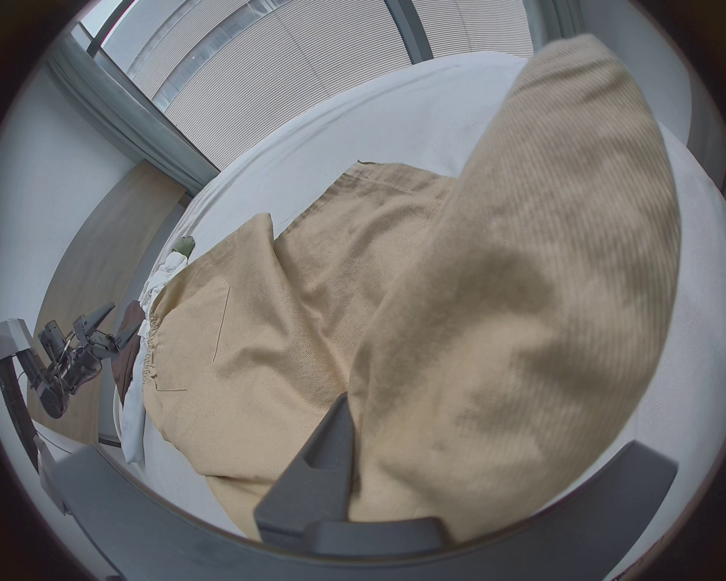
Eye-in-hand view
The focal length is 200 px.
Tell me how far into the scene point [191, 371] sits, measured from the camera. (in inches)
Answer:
5.6 inches.
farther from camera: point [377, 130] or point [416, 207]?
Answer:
Point [377, 130].
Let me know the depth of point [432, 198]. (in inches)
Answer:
4.9 inches.
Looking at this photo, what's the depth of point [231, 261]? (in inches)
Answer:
7.3 inches.
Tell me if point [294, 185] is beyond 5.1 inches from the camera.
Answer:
Yes.
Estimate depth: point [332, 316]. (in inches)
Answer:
4.9 inches.
